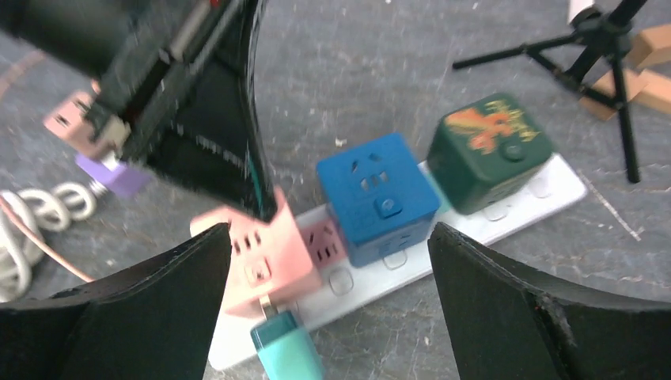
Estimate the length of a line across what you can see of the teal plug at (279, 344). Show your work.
Physical span ≈ 2.8 cm
Edges: (258, 355), (307, 332)
Span in the image = √((307 - 258)² + (355 - 332)²) = 54 px
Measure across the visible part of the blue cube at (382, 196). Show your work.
Physical span ≈ 5.8 cm
Edges: (334, 216), (426, 179)
Span in the image = √((426 - 334)² + (216 - 179)²) = 99 px
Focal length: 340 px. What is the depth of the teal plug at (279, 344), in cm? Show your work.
Distance = focal length × physical span / span in the image = 340 × 2.8 / 54 = 17.6 cm
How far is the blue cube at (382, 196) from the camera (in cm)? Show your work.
Distance = focal length × physical span / span in the image = 340 × 5.8 / 99 = 19.9 cm
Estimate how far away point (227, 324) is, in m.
0.234
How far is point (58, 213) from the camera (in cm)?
29.2
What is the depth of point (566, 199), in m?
0.260
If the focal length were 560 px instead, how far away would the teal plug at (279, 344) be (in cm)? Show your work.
Distance = focal length × physical span / span in the image = 560 × 2.8 / 54 = 29.0 cm
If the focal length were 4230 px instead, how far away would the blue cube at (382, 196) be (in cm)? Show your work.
Distance = focal length × physical span / span in the image = 4230 × 5.8 / 99 = 247.8 cm
